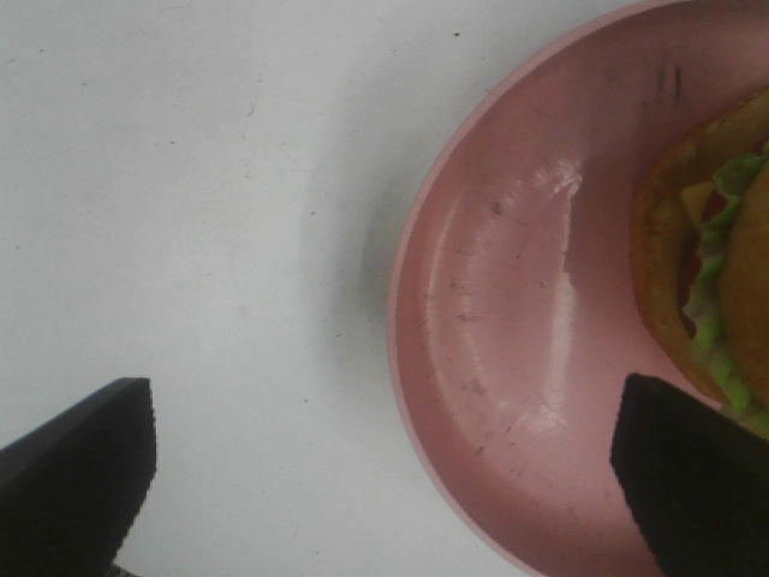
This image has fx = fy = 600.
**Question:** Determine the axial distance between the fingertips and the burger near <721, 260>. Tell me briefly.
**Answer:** The burger near <721, 260>: 1.9 in.

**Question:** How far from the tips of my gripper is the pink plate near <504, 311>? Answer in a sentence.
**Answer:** I'd put it at 4.7 in.

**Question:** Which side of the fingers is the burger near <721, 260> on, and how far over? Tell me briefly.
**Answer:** Approximately 3.6 in to the right.

